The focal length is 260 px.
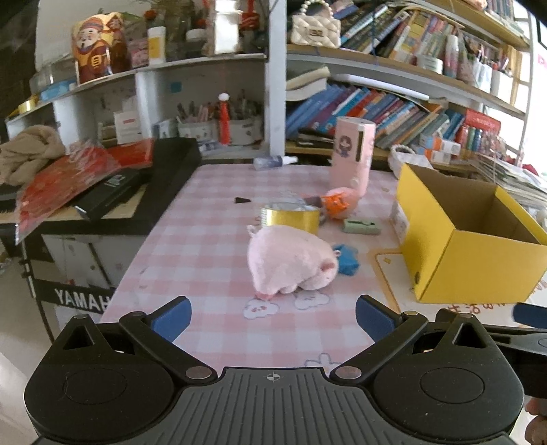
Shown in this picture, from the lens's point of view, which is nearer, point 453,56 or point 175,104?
point 453,56

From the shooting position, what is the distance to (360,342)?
0.255 meters

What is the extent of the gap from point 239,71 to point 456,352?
97.3 centimetres

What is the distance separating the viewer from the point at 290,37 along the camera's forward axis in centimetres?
51.1

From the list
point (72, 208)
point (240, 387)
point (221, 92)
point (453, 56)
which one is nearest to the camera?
point (240, 387)

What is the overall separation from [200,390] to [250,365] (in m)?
0.205

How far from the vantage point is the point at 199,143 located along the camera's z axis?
29.78 inches

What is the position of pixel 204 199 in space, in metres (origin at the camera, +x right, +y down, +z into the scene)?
(-0.145, -0.076, 0.513)

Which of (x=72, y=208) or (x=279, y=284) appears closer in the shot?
(x=279, y=284)

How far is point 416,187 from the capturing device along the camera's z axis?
0.341 metres

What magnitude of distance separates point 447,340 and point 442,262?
235 millimetres

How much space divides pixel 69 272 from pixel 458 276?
1.484 meters

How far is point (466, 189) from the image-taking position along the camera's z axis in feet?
1.285

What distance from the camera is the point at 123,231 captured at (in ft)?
1.484

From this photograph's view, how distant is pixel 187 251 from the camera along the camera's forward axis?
378mm

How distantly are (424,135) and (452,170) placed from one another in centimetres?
16.0

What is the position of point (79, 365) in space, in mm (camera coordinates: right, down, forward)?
(-57, 37, 51)

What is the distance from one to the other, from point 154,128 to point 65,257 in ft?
2.727

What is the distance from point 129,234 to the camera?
455 mm

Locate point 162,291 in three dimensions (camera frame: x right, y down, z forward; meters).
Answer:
(-0.148, 0.073, 0.309)

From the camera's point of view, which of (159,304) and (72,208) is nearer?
(159,304)

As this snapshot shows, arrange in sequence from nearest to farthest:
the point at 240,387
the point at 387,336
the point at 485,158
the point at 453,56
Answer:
1. the point at 240,387
2. the point at 387,336
3. the point at 453,56
4. the point at 485,158

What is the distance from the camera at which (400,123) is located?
2.249 ft
